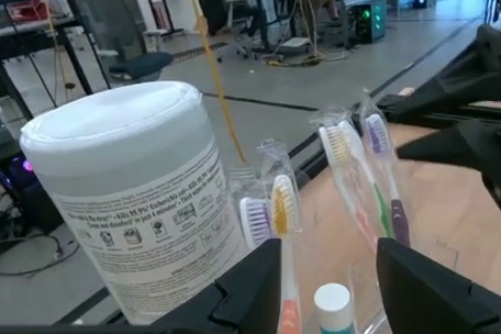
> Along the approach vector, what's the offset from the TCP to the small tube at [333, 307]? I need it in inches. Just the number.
3.0
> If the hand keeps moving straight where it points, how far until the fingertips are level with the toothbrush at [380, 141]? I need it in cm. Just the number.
16.3
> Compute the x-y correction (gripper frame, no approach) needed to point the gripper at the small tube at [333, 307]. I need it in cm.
right: 1.3; down: 8.3
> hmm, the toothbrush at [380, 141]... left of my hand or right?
right
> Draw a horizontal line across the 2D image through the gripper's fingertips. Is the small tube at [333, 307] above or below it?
below
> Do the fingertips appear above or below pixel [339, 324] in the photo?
above
